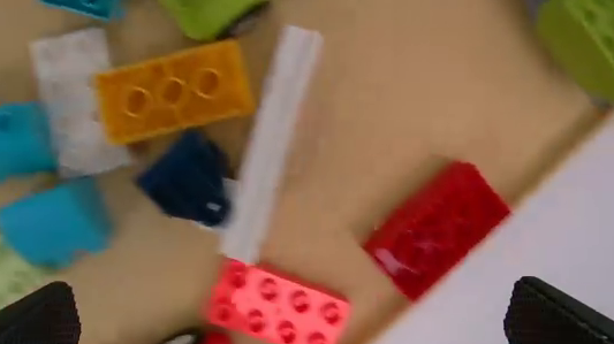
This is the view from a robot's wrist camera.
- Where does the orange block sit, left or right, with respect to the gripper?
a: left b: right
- a
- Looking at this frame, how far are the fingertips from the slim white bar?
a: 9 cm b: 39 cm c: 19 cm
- a
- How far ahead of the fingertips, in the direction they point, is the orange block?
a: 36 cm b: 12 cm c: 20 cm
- b
